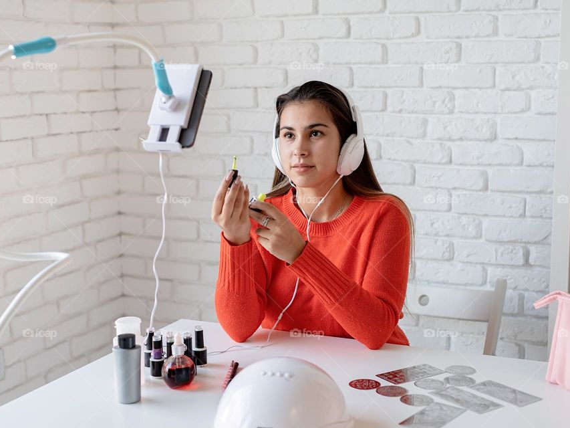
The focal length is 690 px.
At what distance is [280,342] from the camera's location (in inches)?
60.1

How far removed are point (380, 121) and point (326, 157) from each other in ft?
1.86

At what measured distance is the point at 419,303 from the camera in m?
1.89

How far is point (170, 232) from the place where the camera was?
8.48ft

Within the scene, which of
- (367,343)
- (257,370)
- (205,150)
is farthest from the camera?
(205,150)

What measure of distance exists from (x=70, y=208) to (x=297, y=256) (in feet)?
3.86

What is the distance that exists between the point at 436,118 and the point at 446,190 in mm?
227

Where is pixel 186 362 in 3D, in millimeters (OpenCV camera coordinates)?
(-182, 276, 1277)

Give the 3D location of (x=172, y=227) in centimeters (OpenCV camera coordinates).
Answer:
(-42, 5, 257)

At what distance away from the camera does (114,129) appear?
2.57 metres

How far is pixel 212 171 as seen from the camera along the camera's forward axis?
8.12 ft

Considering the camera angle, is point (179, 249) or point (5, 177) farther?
point (179, 249)

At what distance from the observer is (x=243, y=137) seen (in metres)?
2.40

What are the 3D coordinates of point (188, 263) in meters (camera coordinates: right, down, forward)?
(-0.36, 0.19, 2.57)

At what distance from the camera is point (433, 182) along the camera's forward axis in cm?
214

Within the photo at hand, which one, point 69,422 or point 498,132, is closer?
point 69,422

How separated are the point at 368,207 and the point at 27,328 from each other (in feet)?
3.96

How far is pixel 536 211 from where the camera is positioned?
2.01 metres

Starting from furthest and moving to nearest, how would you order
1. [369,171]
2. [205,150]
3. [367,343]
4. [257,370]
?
[205,150], [369,171], [367,343], [257,370]

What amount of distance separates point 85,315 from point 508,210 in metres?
1.50

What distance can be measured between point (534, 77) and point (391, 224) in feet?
2.28

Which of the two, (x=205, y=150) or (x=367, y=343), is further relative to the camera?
(x=205, y=150)

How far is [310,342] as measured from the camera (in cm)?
151
